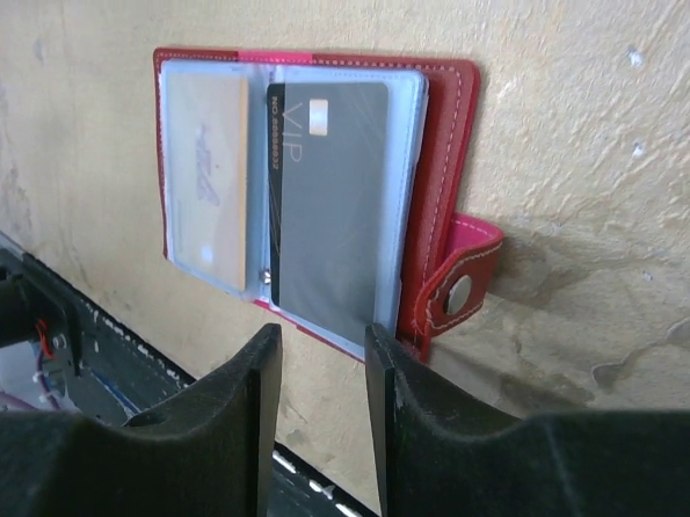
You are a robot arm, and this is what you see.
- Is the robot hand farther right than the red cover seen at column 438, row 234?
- No
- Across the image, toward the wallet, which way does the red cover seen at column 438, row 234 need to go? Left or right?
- Left
